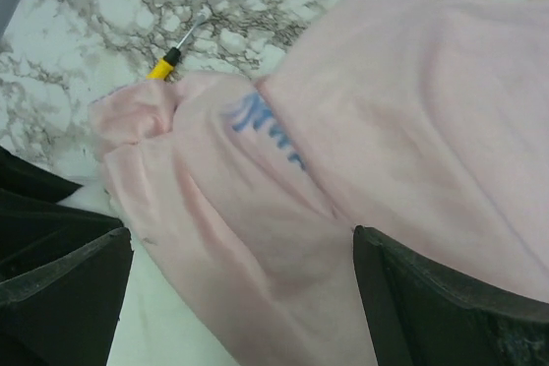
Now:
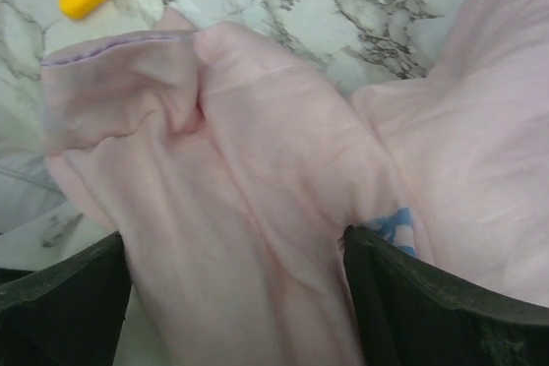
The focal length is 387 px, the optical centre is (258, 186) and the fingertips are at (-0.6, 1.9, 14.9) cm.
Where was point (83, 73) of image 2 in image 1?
[105, 105]
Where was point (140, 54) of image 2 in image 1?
[135, 91]
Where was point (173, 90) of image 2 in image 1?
[158, 109]
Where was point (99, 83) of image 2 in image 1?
[116, 110]
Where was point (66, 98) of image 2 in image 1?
[99, 121]
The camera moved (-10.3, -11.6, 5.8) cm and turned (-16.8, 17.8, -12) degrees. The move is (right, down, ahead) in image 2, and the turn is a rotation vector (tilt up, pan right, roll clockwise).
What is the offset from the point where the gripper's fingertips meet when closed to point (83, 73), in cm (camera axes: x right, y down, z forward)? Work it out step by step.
Same point in image 1: (105, 105)
Lens distortion: small
Corrected for the turn = (105, 105) rotated by (16.8, -17.8, 12) degrees = (-53, -118)
Shift in y = -118 − 73 = -191 px
Pixels from centre = -118 − 186 = -304 px
Depth = (focal length × move down − pixels from centre × move ahead) ÷ shift = (387 × (-11.6) − (-304) × 5.8) ÷ (-191) = (-4489.2 − (-1763.2)) ÷ (-191) = -2726 ÷ (-191) = 14.3 cm
Right of the camera = (x − centre x) × depth ÷ focal length = (83 − 258) × 14.3 ÷ 387 = -6.5 cm
Down from the camera = (y − centre y) × depth ÷ focal length = (73 − 186) × 14.3 ÷ 387 = -4.2 cm
From the fingertips = (right, down, depth) − fingertips = (-6.5, -4.2, 14.3) − (-0.6, 1.9, 14.9) = (-5.9, -6.1, -0.6) cm
Between the fingers? no
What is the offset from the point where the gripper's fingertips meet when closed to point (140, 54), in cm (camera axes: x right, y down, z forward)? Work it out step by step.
Same point in image 1: (135, 91)
Lens distortion: small
Corrected for the turn = (135, 91) rotated by (16.8, -17.8, 12) degrees = (-4, -123)
Shift in y = -123 − 54 = -177 px
Pixels from centre = -123 − 186 = -309 px
Depth = (focal length × move down − pixels from centre × move ahead) ÷ shift = (387 × (-11.6) − (-309) × 5.8) ÷ (-177) = (-4489.2 − (-1792.2)) ÷ (-177) = -2697 ÷ (-177) = 15.2 cm
Right of the camera = (x − centre x) × depth ÷ focal length = (140 − 258) × 15.2 ÷ 387 = -4.6 cm
Down from the camera = (y − centre y) × depth ÷ focal length = (54 − 186) × 15.2 ÷ 387 = -5.2 cm
From the fingertips = (right, down, depth) − fingertips = (-4.6, -5.2, 15.2) − (-0.6, 1.9, 14.9) = (-4.0, -7.1, 0.3) cm
Between the fingers? no
